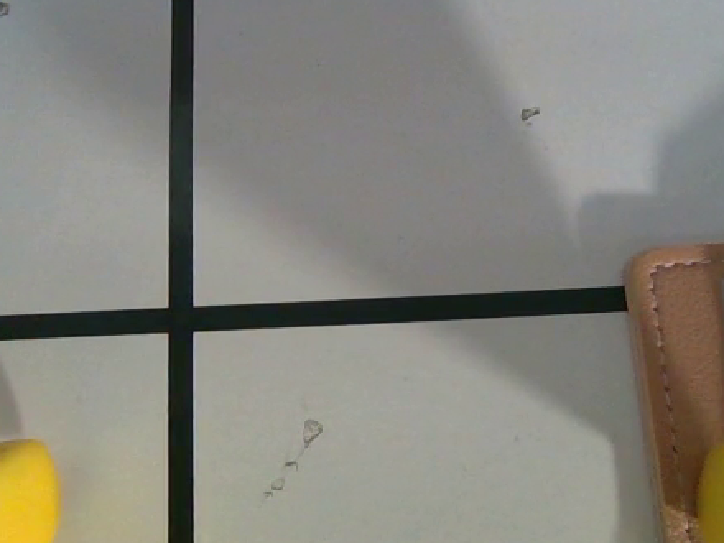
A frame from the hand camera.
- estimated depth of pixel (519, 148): 106 millimetres
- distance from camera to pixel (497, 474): 100 millimetres
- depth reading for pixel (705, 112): 106 millimetres
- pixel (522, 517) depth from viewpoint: 99 millimetres
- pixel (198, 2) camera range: 111 millimetres
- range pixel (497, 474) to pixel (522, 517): 7 millimetres
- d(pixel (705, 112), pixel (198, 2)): 88 millimetres
